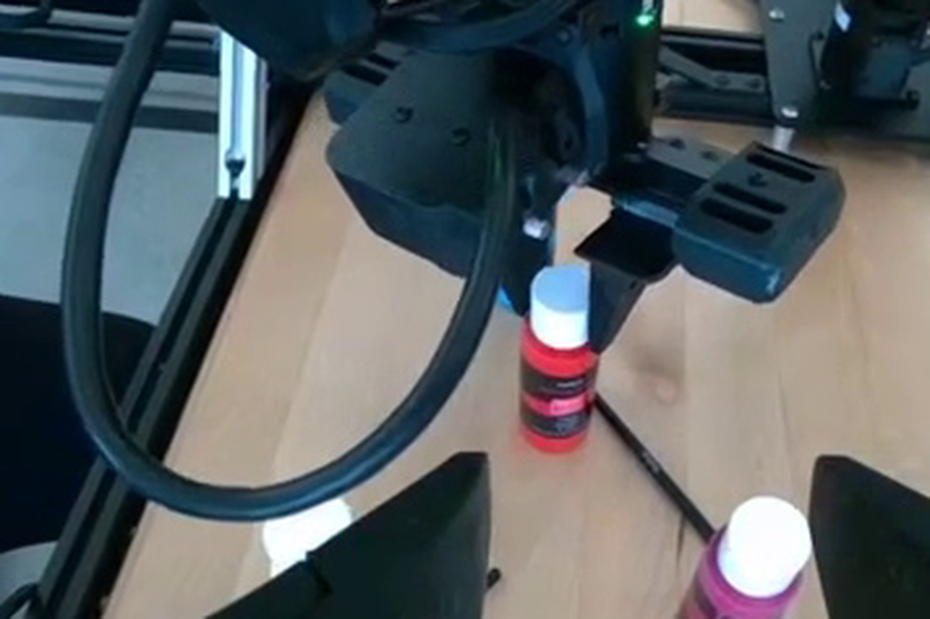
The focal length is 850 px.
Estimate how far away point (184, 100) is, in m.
1.825
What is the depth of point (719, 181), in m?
0.249
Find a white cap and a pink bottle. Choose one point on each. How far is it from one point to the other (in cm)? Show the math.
White cap: at (769, 536), depth: about 26.8 cm
Pink bottle: at (745, 588), depth: about 27.4 cm
Gap across the image: about 1.9 cm
Depth gap = 27.4 - 26.8 = 0.6 cm
Total distance = sqrt(gap across the image^2 + depth gap^2) = sqrt(1.9^2 + 0.6^2) = 2.0 cm
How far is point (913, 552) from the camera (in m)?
0.080
